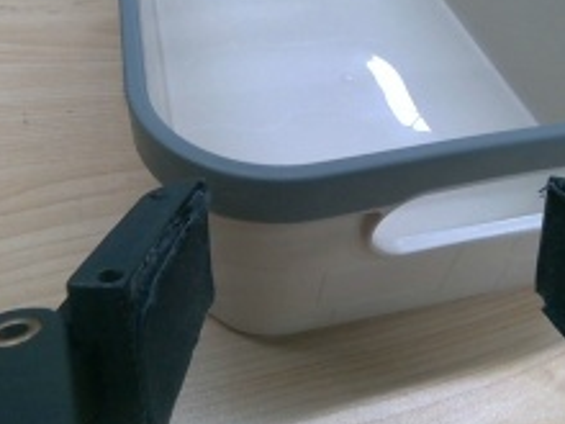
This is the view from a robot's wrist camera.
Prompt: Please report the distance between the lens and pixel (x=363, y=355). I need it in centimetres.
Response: 18.6

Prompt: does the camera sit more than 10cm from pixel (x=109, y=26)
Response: Yes

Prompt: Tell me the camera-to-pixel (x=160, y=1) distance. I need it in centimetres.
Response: 30.7

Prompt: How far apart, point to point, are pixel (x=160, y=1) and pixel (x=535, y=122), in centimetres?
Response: 20.9

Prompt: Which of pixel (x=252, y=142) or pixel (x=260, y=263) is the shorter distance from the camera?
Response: pixel (x=260, y=263)

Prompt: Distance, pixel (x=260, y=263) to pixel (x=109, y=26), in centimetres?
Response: 20.4

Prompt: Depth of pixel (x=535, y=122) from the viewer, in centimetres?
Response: 26.2

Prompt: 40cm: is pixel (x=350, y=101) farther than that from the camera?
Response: No

